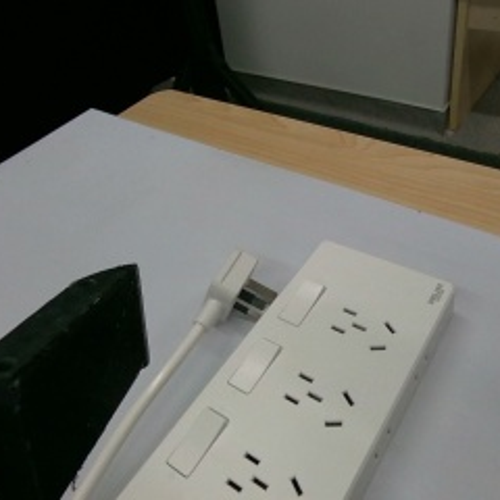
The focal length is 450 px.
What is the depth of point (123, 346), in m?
0.084
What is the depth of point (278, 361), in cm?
22.8
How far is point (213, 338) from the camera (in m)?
0.273
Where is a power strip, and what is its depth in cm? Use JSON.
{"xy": [280, 434], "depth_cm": 20.2}
